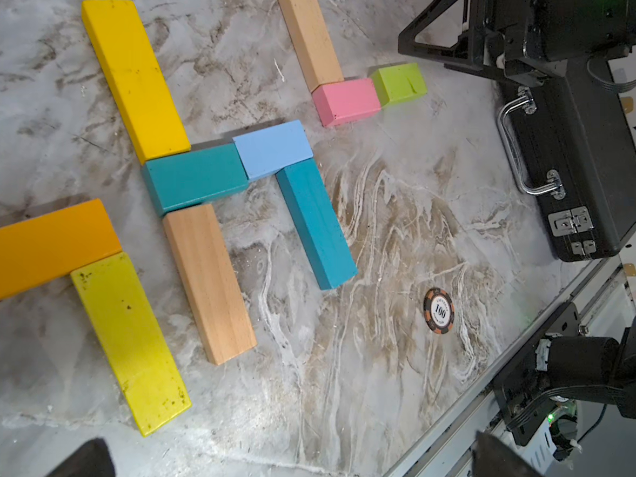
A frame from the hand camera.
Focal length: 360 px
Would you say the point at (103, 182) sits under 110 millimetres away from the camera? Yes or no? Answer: No
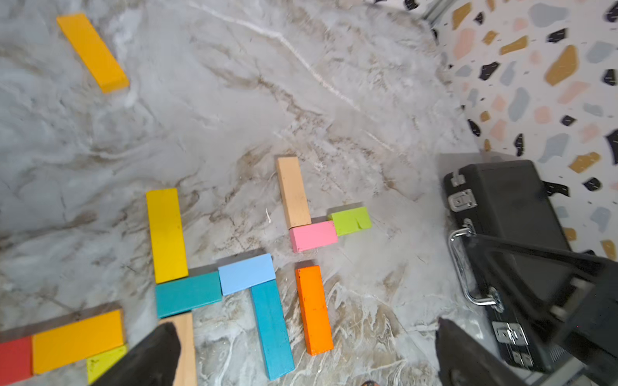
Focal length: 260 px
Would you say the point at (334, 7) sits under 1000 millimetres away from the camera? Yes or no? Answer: Yes
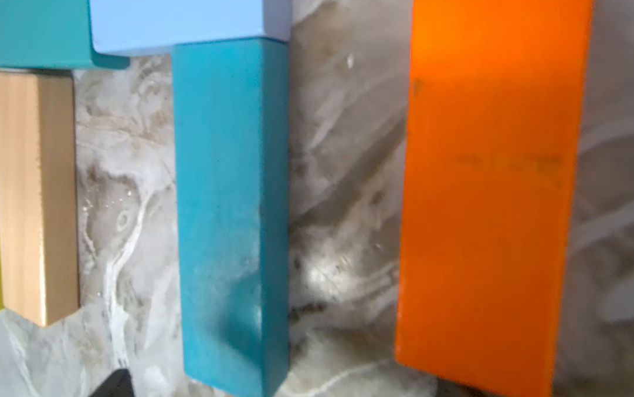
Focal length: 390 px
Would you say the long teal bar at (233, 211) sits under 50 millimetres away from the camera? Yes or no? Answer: No
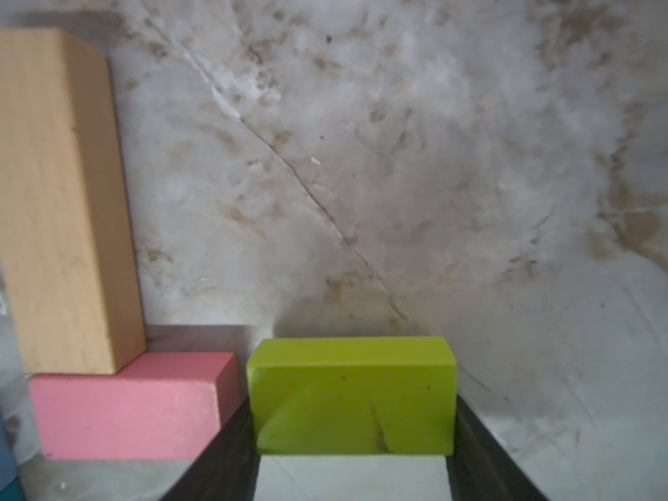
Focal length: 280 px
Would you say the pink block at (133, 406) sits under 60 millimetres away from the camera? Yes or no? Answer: No
